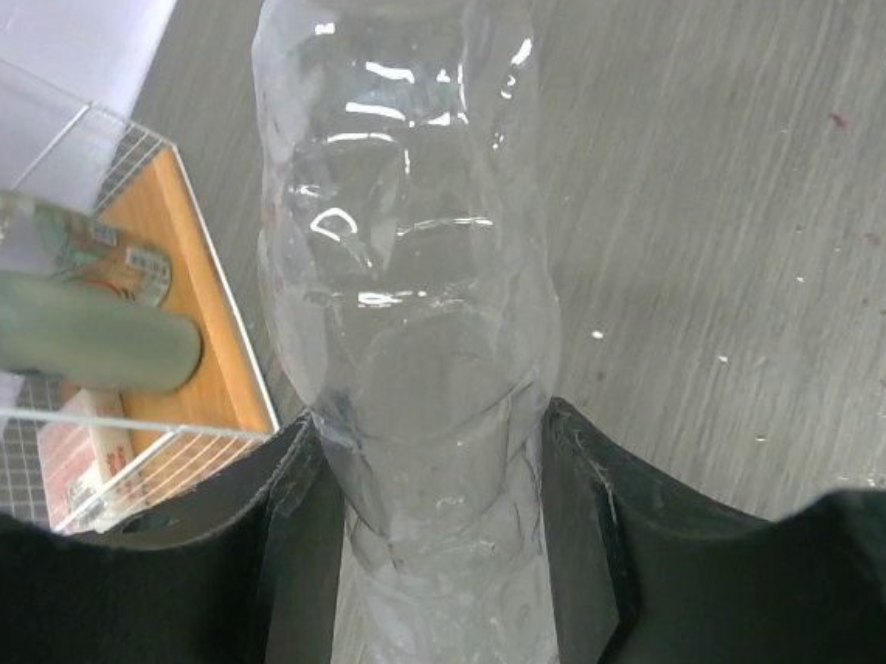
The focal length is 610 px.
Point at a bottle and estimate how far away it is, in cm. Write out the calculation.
Position in the image: (25, 323)
Edges: (68, 377), (86, 287)
Apparent size = sqrt((86 - 68)**2 + (377 - 287)**2) = 92 px
Actual size ~ 5.6 cm
Depth = focal length * actual size / apparent size = 610 * 5.6 / 92 = 37.1 cm
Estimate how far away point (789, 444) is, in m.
0.264
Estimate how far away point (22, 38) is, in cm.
52.5
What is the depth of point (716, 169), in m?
0.305
